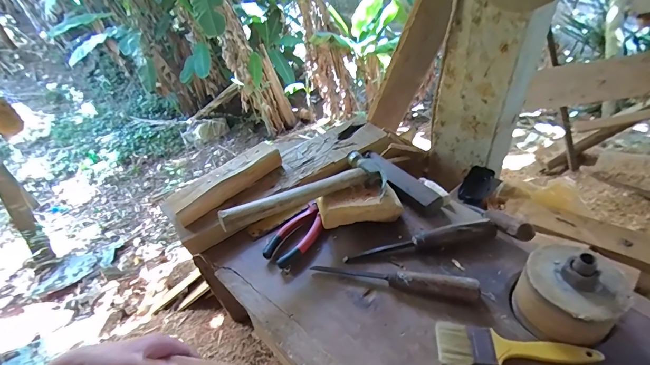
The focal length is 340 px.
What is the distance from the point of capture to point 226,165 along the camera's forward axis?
0.634m

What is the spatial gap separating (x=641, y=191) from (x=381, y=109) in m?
1.507

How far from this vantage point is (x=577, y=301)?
369mm

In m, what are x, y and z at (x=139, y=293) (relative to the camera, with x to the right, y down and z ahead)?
(-1.224, 0.727, 2.205)

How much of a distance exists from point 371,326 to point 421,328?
0.217ft

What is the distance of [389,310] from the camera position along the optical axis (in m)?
0.467

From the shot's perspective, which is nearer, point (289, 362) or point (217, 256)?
point (289, 362)

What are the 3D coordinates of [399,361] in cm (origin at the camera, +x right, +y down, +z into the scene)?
(9.3, 22.2, 41.6)

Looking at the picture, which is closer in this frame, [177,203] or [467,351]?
[467,351]

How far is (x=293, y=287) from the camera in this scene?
515 mm

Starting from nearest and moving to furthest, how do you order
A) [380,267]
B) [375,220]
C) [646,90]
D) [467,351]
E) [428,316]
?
1. [467,351]
2. [428,316]
3. [380,267]
4. [375,220]
5. [646,90]

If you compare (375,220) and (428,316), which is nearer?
(428,316)

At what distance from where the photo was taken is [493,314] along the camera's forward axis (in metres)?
0.440

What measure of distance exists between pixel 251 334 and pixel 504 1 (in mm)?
1276

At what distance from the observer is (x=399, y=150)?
2.727 feet

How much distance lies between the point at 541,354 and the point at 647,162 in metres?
2.046

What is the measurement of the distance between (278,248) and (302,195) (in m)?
0.106

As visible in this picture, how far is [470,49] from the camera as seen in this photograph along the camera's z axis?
0.663 meters

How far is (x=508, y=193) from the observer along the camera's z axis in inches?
28.06

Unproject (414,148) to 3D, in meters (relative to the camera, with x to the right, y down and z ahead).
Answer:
(0.228, -0.086, 0.851)

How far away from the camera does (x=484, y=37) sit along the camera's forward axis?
63.0cm

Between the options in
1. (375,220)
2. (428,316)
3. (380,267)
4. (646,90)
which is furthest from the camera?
(646,90)

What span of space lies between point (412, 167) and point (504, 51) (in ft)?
1.346
